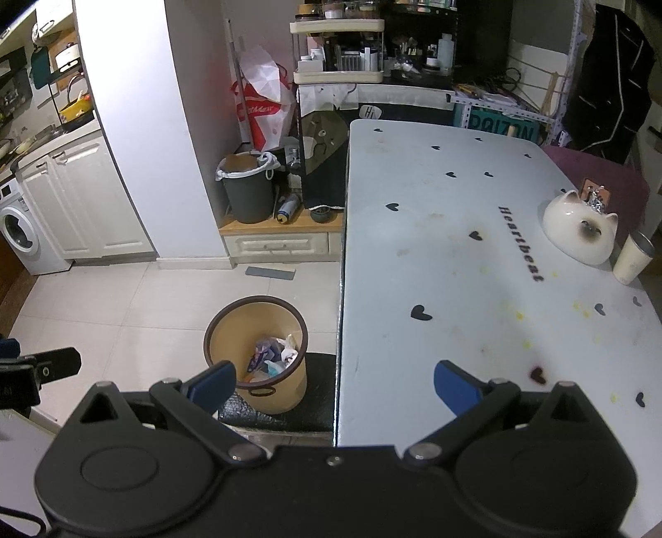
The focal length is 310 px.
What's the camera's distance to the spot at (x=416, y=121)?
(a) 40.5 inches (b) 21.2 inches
a
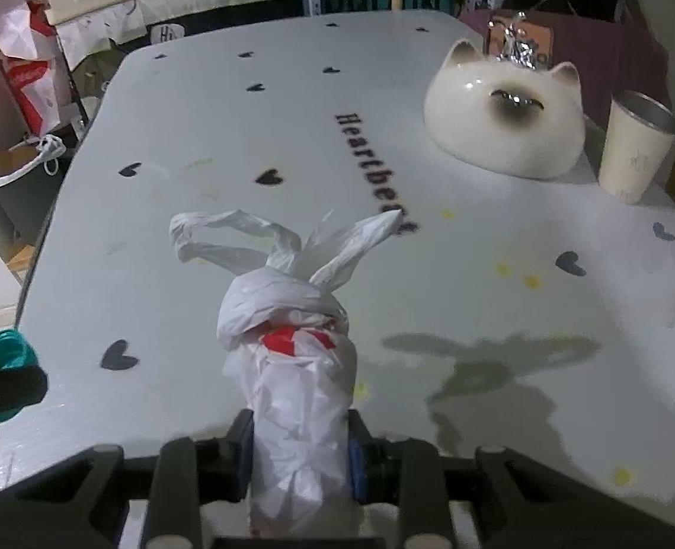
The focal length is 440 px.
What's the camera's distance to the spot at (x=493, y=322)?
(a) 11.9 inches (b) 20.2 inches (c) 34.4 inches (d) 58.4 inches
a
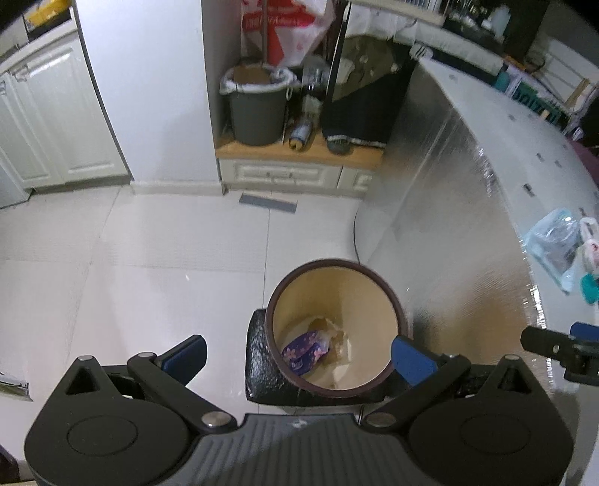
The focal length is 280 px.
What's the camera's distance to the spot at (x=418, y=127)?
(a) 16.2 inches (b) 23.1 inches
b
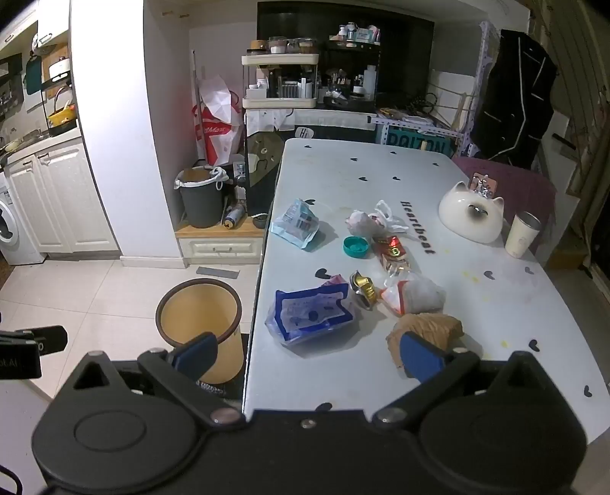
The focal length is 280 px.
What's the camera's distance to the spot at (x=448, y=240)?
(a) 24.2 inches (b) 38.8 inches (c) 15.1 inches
a
